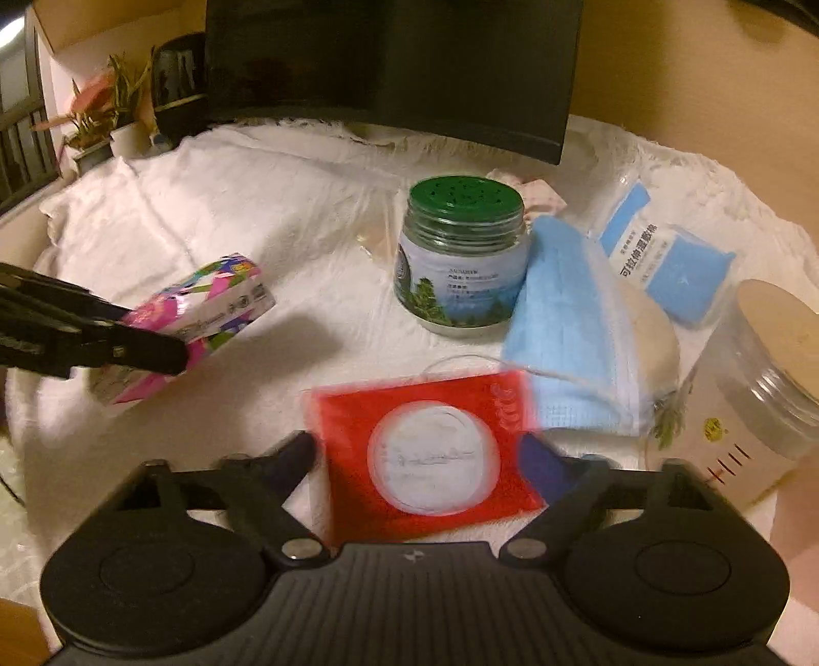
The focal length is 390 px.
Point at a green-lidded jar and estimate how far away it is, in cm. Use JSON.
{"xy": [461, 256], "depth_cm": 19.4}
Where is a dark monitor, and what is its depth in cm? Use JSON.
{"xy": [389, 67], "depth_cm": 30.4}
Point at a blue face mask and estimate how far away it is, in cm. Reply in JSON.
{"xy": [563, 318], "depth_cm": 17.9}
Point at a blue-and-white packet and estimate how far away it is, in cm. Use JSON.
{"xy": [661, 262], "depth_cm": 23.3}
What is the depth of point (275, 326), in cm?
24.2
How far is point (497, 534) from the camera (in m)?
0.139
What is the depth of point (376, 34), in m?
0.289
